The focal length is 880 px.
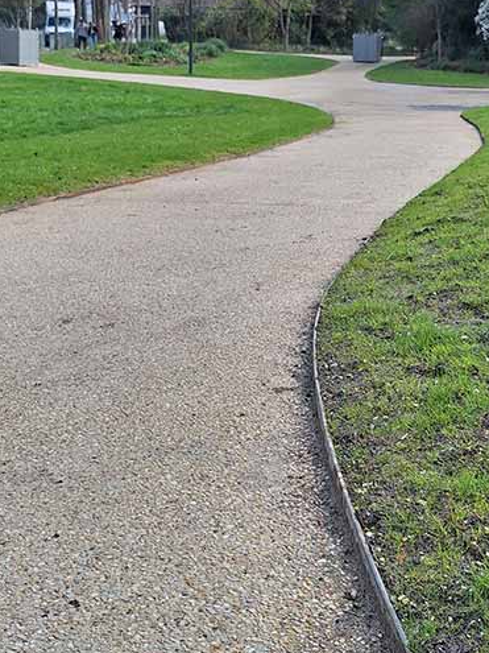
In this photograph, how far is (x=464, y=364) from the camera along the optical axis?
4.35 m

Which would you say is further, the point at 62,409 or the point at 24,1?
the point at 24,1

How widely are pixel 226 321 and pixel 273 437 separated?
174cm

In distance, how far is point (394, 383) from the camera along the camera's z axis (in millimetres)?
4359

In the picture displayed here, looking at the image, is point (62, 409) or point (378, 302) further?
point (378, 302)

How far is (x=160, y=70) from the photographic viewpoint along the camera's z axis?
3766cm

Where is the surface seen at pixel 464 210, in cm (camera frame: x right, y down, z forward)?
(203, -107, 799)

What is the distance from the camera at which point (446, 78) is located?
117ft

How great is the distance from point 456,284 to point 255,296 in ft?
4.73

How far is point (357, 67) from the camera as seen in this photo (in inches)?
1773

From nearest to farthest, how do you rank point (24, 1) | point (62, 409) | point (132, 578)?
point (132, 578) → point (62, 409) → point (24, 1)

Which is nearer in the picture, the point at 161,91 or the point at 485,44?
the point at 161,91

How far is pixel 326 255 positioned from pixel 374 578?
4780mm

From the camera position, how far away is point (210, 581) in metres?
3.05

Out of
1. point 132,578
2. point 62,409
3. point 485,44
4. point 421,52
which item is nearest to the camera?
point 132,578

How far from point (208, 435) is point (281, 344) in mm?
1306

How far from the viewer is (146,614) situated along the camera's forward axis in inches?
113

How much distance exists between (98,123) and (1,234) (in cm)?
898

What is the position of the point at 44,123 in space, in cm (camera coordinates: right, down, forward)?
(-364, -371, 1603)

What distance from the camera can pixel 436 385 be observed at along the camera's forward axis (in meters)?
4.18

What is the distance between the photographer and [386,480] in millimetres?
3496

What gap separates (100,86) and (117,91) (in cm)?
204

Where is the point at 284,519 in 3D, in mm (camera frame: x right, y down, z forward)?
(154, 724, 3433)
